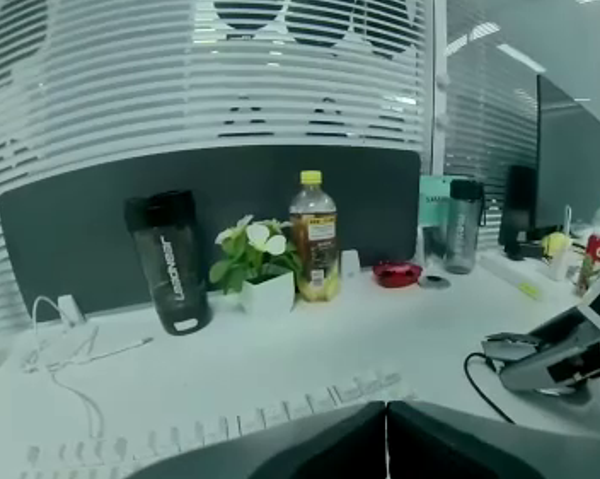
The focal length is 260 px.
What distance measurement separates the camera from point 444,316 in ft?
1.048

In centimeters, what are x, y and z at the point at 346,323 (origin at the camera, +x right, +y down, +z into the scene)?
(6.1, 11.6, 34.0)

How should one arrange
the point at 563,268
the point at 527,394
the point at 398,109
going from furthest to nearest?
the point at 398,109 > the point at 563,268 > the point at 527,394

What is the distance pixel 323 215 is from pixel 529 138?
0.764m

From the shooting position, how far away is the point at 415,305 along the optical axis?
14.15 inches

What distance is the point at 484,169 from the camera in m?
0.583

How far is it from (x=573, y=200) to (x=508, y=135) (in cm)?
27.3

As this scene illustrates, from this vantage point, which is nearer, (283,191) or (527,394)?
(527,394)

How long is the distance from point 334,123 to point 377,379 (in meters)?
0.462

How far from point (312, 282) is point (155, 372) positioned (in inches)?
9.52

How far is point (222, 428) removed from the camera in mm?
198

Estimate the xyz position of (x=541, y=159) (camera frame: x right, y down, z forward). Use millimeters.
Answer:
(506, -204, 399)

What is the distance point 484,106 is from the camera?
542mm

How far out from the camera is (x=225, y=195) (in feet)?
1.390

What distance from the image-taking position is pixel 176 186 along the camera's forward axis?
1.332ft

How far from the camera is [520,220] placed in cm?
55.4

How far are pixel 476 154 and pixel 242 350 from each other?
0.699 meters

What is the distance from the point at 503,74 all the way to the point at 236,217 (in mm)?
791

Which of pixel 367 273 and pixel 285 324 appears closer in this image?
pixel 285 324

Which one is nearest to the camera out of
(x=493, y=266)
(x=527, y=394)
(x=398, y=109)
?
(x=527, y=394)

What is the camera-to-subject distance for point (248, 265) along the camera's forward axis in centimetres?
33.9

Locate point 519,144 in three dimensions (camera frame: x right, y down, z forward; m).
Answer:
(0.636, -0.326, 0.587)
